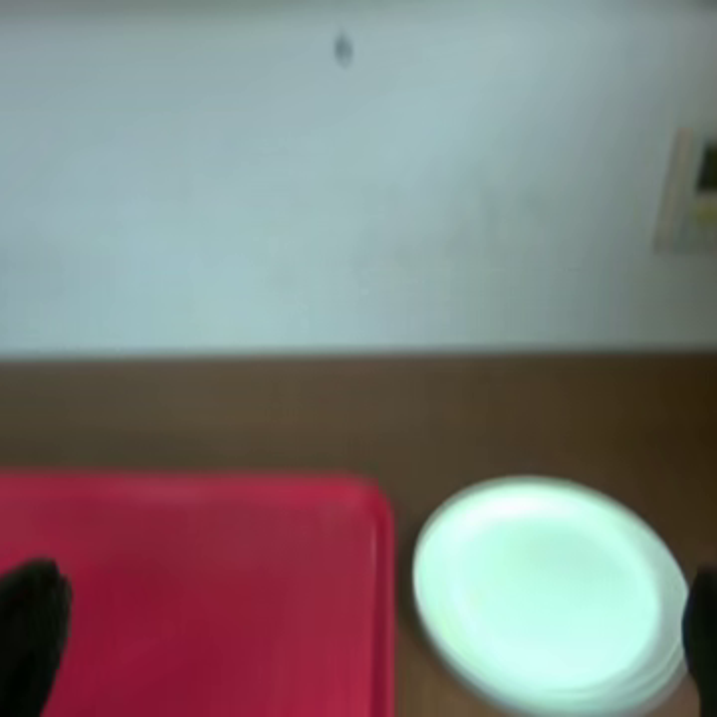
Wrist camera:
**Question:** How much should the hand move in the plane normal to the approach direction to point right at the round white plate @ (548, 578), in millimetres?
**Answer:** It's 128 mm right and 275 mm down in the gripper's frame.

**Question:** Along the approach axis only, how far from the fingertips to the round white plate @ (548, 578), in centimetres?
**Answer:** 29.3 cm forward.

